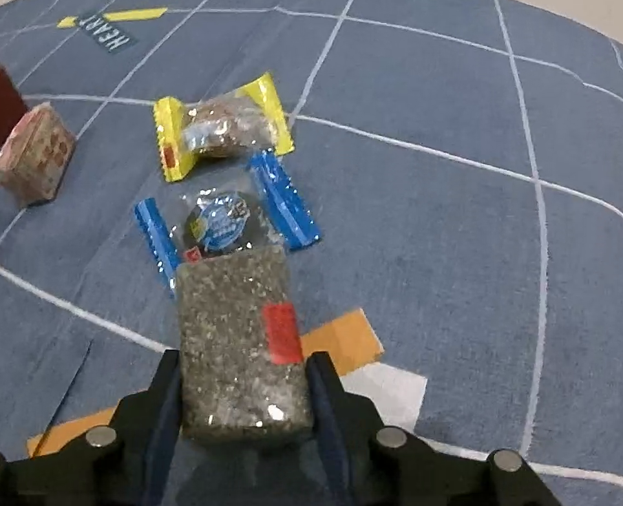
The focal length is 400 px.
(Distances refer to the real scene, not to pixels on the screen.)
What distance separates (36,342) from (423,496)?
0.493 feet

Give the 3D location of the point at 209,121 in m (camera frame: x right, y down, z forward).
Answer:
(-0.043, -0.058, 0.164)

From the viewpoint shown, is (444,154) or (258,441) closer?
(258,441)

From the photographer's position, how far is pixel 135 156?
0.18 meters

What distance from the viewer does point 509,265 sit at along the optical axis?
0.15 metres

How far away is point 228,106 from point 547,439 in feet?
0.62

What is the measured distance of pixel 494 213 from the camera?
0.527 feet

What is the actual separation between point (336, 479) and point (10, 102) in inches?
11.20

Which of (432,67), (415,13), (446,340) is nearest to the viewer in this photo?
(446,340)

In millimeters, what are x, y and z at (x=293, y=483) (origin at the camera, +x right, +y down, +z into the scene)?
(-3, 72, 110)

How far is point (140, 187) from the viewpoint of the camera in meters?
0.17

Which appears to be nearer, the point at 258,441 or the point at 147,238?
the point at 258,441

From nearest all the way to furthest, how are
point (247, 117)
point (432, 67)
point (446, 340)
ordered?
1. point (446, 340)
2. point (247, 117)
3. point (432, 67)

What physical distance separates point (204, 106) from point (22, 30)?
0.37 m

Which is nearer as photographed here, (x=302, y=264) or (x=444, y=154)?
(x=302, y=264)

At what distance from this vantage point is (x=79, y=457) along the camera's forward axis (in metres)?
0.06

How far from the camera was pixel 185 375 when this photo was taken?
9.8 centimetres

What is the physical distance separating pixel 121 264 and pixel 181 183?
47 mm

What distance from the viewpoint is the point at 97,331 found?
0.441 ft

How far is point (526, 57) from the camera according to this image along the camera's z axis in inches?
9.07

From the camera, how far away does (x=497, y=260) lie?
14.9cm

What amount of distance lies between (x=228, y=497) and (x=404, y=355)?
0.245 ft

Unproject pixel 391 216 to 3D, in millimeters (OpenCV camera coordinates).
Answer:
(33, -15, 160)
